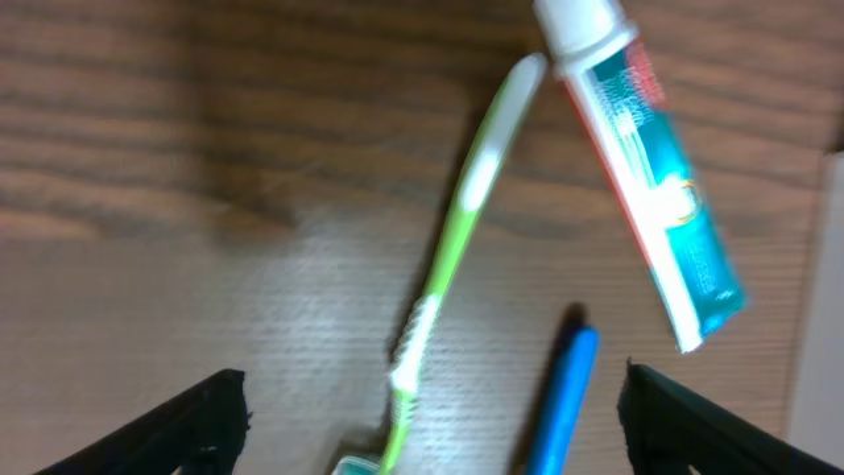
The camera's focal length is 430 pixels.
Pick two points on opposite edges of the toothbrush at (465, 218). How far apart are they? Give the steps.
Actual size ≈ 13.8 cm
Edges: (391, 417), (527, 56)
Size in the image = √((527 − 391)² + (417 − 56)²) = 386 px
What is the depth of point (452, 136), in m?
0.141
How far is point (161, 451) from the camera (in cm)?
6.7
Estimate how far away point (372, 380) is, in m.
0.161
